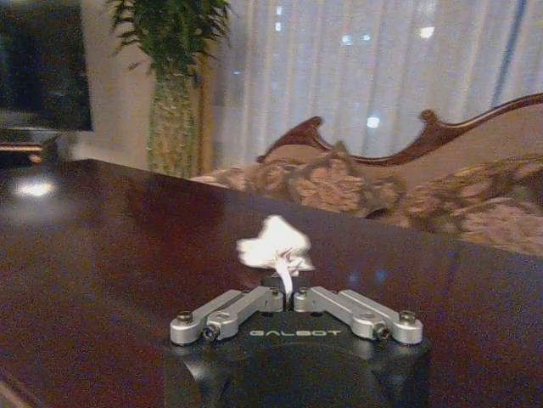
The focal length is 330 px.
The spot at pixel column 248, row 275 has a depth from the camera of 35 cm.
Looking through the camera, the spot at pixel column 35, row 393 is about 20 cm away.
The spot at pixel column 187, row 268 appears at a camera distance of 36 cm.
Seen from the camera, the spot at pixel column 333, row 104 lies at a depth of 237 cm.
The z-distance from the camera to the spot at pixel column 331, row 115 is 240 cm.
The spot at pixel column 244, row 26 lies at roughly 253 cm from the camera.
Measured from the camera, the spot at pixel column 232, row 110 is 275 cm away.
